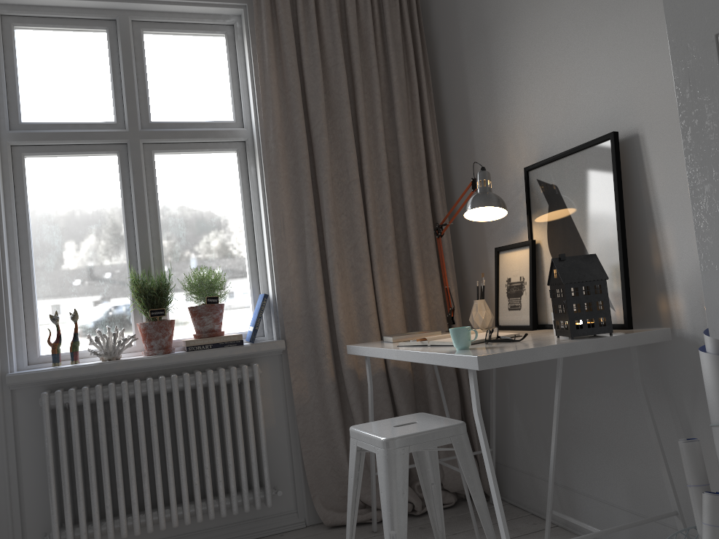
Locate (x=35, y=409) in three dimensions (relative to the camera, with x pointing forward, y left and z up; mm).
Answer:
(2548, 1275, -551)

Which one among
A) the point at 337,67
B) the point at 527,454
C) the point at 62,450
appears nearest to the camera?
the point at 62,450

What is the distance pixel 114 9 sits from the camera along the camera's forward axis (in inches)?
112

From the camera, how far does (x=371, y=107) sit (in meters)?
3.03

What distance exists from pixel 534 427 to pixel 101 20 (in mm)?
2554

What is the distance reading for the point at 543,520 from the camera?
102 inches

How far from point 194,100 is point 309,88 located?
1.79ft

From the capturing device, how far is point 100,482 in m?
2.60

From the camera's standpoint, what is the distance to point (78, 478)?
2.46 metres

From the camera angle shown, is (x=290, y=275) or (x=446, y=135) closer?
(x=290, y=275)

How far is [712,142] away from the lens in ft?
5.13

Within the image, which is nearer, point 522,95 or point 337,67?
point 522,95

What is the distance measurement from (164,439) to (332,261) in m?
1.00

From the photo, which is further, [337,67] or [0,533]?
[337,67]

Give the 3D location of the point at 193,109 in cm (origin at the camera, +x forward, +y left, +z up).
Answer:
(297, 76, 74)

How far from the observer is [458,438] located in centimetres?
205

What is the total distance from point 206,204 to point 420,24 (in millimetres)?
1354

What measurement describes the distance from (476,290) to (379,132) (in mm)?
862

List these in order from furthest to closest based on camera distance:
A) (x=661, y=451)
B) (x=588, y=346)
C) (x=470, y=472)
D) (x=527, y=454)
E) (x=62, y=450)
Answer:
(x=527, y=454), (x=62, y=450), (x=470, y=472), (x=661, y=451), (x=588, y=346)

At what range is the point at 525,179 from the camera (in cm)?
245

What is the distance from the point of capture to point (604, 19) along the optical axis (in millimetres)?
2068

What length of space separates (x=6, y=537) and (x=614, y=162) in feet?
8.40

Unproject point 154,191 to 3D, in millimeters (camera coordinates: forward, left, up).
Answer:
(2859, 909, 347)
